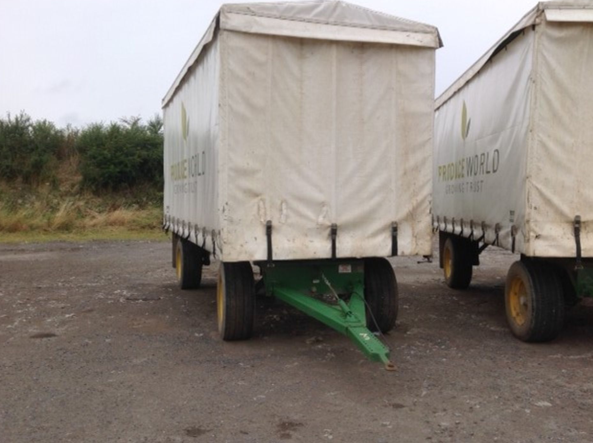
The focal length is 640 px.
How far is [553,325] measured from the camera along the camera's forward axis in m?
6.86

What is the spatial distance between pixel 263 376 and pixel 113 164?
24.3m

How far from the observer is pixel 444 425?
4671mm

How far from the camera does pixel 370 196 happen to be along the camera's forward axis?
6708 mm

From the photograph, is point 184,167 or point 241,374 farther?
point 184,167

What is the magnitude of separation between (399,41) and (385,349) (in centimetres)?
318

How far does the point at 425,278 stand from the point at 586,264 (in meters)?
5.85

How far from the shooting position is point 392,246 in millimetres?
6742

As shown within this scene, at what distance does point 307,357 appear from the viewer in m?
6.55

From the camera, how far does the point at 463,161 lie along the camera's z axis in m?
9.68

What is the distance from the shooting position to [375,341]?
18.1 ft

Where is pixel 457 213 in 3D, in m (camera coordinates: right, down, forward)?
(2.50, -0.13, 9.95)

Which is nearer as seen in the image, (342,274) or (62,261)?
(342,274)

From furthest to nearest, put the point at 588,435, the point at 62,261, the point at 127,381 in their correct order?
the point at 62,261
the point at 127,381
the point at 588,435

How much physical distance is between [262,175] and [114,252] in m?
11.8

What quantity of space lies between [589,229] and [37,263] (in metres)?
12.4

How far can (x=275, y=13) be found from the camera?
250 inches

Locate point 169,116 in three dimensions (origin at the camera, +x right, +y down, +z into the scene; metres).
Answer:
(-2.24, -1.84, 11.27)

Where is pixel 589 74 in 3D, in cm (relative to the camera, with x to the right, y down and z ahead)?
(292, -146, 637)

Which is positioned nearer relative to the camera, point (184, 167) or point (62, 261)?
point (184, 167)

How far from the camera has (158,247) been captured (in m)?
18.8

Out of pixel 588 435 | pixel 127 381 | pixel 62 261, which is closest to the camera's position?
pixel 588 435

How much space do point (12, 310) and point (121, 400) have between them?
4706mm
